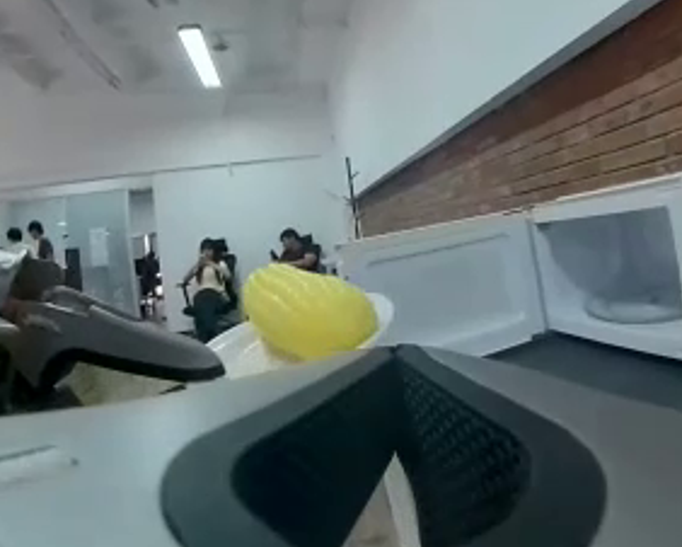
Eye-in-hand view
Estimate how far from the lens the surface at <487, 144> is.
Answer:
1.47 m.
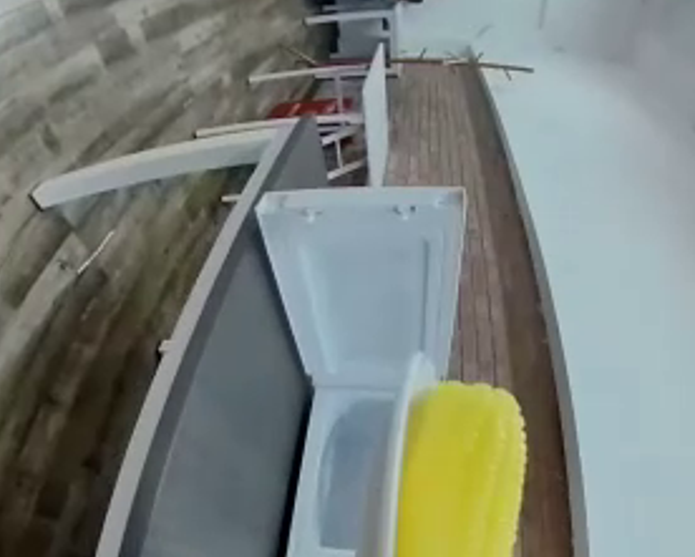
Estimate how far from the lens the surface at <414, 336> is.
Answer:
0.56 m.
